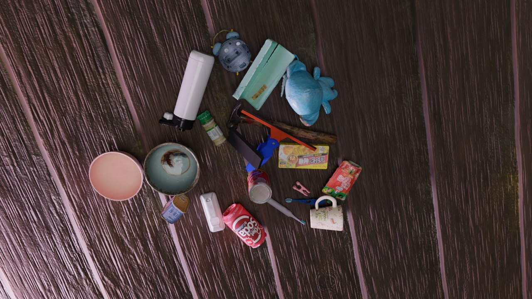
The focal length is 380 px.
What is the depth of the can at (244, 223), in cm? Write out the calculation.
Opposite edges: (227, 208), (262, 243)
True size across the line of sight ≈ 15.6 cm
Apparent size = sqrt((262 - 227)^2 + (243 - 208)^2) = 49 px
Depth = focal length * true size / apparent size = 380 * 15.6 / 49 = 121.0 cm
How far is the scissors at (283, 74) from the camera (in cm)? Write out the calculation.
Opposite edges: (294, 53), (266, 96)
True size across the line of sight ≈ 15.0 cm
Apparent size = sqrt((294 - 266)^2 + (96 - 53)^2) = 51 px
Depth = focal length * true size / apparent size = 380 * 15.0 / 51 = 111.8 cm
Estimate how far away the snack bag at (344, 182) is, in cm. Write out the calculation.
Opposite edges: (352, 161), (332, 196)
True size across the line of sight ≈ 12.7 cm
Apparent size = sqrt((352 - 332)^2 + (196 - 161)^2) = 40 px
Depth = focal length * true size / apparent size = 380 * 12.7 / 40 = 120.7 cm
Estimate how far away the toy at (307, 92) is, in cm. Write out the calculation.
Opposite edges: (293, 60), (329, 113)
True size across the line of sight ≈ 18.1 cm
Apparent size = sqrt((329 - 293)^2 + (113 - 60)^2) = 64 px
Depth = focal length * true size / apparent size = 380 * 18.1 / 64 = 107.5 cm
